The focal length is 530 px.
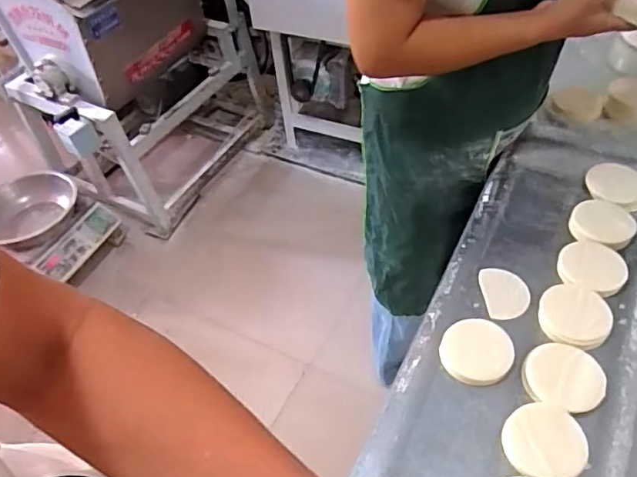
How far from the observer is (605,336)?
0.675 metres

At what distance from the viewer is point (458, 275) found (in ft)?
2.532

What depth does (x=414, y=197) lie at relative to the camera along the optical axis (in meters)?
0.970

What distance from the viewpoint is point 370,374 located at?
1607 millimetres

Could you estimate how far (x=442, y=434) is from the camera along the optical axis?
61.6 centimetres

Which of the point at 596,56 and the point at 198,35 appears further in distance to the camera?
the point at 198,35

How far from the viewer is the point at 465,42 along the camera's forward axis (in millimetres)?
703

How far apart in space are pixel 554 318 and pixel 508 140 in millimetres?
358

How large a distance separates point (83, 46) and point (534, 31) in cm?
126.5

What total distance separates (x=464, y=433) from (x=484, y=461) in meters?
0.036

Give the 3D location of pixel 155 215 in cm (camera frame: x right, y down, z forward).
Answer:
(-55.2, -7.9, 181.0)

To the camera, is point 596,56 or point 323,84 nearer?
point 596,56

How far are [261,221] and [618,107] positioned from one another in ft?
4.703

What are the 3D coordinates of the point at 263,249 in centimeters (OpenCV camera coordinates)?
(-22.1, 4.5, 212.7)

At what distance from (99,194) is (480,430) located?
5.858ft

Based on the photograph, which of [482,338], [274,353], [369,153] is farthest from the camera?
[274,353]

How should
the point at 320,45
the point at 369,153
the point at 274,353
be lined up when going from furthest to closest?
the point at 320,45, the point at 274,353, the point at 369,153

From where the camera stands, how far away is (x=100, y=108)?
1.648 metres

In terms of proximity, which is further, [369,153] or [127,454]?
[369,153]

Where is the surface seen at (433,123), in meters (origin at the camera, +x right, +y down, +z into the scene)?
(0.187, -0.187, 0.863)

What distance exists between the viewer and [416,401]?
0.648 m

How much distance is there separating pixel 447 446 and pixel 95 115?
1477 mm

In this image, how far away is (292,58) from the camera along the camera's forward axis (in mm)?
1981
